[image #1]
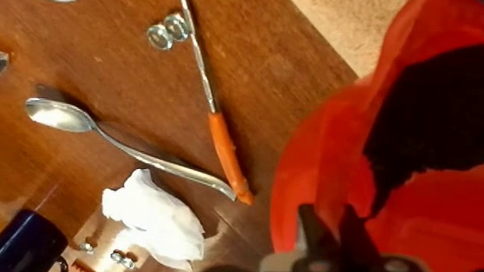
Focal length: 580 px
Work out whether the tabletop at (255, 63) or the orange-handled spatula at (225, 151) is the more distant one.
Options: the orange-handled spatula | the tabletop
the orange-handled spatula
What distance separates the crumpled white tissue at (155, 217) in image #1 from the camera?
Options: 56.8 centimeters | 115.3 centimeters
56.8 centimeters
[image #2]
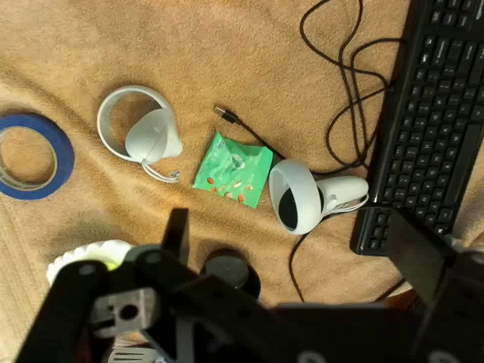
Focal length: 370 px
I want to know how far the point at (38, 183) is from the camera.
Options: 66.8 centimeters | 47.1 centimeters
47.1 centimeters
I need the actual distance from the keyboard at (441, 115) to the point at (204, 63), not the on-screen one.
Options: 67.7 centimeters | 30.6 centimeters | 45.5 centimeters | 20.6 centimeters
30.6 centimeters
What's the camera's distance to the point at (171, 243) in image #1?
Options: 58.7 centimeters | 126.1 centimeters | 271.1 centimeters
58.7 centimeters
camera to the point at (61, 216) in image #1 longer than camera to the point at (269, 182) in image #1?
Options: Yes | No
Yes
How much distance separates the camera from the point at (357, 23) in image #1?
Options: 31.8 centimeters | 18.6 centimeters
31.8 centimeters
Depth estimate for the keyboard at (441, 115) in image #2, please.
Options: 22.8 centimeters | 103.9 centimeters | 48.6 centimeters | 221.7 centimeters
48.6 centimeters
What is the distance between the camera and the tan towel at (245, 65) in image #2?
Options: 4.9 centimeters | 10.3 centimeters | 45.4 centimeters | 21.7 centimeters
45.4 centimeters
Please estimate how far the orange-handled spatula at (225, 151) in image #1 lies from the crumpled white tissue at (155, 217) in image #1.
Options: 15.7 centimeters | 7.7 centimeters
15.7 centimeters
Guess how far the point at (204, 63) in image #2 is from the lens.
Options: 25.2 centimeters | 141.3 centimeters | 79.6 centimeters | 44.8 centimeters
44.8 centimeters
